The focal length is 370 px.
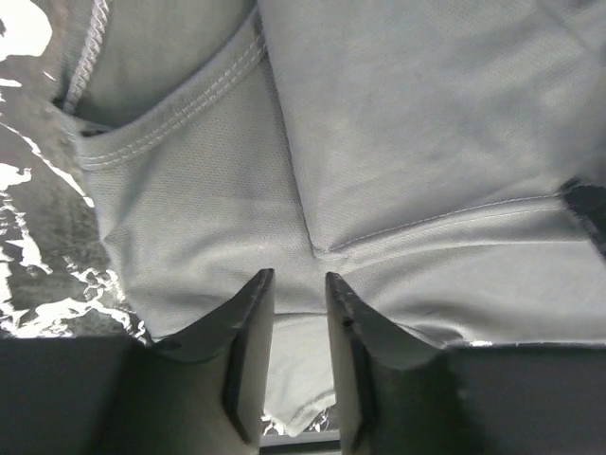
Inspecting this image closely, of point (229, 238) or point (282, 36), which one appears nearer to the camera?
point (282, 36)

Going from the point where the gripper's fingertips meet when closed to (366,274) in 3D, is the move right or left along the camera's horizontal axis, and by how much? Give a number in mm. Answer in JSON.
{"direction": "right", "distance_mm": 39}

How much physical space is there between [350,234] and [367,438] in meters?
0.132

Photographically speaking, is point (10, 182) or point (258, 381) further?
point (10, 182)

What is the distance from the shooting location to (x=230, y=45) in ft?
0.429

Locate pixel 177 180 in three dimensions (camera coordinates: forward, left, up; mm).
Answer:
(159, 55, 22)

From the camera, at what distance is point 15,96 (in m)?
0.128

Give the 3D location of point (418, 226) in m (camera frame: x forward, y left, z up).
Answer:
(0.198, -0.061, 0.003)

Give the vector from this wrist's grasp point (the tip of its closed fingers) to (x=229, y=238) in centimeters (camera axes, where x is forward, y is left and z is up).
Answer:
(3.3, 3.5, 1.6)

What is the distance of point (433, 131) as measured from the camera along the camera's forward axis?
16.7 centimetres

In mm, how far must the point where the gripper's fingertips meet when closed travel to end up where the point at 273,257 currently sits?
48

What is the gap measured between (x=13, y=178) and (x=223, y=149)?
3.28 inches

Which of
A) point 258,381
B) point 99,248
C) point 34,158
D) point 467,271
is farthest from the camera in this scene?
point 467,271

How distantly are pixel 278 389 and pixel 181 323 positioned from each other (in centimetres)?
10.4

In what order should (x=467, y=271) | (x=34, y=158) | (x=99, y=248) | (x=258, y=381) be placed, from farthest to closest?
1. (x=467, y=271)
2. (x=99, y=248)
3. (x=34, y=158)
4. (x=258, y=381)

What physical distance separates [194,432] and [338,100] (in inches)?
5.08

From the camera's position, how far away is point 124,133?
142 mm

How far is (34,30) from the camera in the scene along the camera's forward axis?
11.8cm

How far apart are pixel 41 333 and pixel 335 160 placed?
0.182 m

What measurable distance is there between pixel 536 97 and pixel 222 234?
15.9 centimetres

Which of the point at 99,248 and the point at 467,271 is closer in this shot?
the point at 99,248

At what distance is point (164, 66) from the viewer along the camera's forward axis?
0.429ft

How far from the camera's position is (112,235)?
6.65 inches

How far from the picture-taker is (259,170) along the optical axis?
0.163m

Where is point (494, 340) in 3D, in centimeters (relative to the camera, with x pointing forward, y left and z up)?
(29.1, -15.1, -8.7)

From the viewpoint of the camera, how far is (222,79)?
0.450ft

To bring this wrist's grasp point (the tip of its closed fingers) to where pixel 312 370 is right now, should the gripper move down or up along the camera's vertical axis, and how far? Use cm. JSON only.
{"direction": "down", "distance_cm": 8.2}
